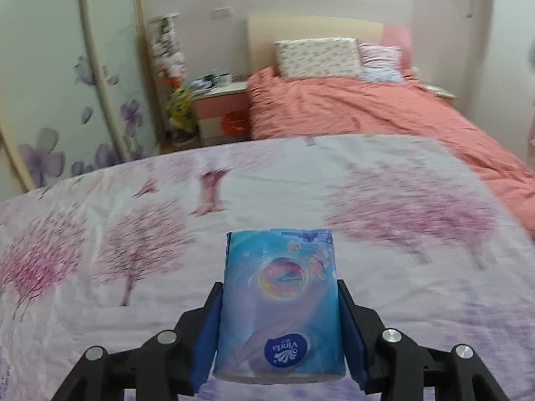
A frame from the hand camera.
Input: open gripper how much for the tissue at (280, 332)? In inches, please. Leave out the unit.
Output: 1.9
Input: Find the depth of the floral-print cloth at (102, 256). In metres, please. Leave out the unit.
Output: 0.234
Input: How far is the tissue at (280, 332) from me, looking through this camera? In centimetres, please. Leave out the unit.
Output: 9.4
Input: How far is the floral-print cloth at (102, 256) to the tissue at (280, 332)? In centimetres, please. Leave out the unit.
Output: 24.2
